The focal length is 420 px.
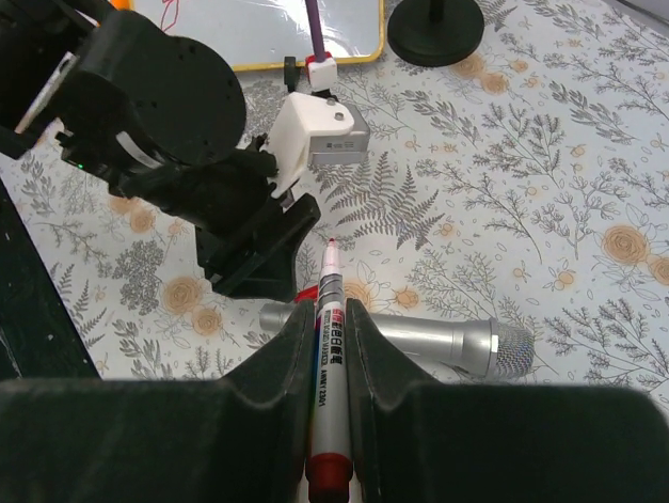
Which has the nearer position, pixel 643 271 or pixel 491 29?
pixel 643 271

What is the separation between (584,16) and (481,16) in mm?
121

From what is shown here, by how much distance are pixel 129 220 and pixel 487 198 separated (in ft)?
1.277

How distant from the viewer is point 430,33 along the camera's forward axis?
49.2 cm

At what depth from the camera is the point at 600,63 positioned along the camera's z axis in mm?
465

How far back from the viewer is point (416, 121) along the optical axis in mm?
469

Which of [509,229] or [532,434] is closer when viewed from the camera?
[532,434]

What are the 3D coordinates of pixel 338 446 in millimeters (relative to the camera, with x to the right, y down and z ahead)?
(1, 42, 90)

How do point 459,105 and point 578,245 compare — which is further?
point 459,105

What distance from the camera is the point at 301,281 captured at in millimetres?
418

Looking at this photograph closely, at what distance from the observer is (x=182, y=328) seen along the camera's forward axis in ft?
1.366

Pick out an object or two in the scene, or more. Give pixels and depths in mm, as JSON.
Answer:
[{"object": "silver microphone", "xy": [443, 346], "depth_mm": 340}, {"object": "marker", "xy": [327, 362], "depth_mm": 113}]

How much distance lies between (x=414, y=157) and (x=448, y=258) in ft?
0.395

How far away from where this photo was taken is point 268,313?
384mm

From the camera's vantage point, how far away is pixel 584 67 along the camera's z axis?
0.466 meters

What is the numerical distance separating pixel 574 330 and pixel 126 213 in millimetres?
476

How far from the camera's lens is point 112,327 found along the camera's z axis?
427mm

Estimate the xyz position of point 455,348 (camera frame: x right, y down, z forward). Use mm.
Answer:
(98, 79, 337)
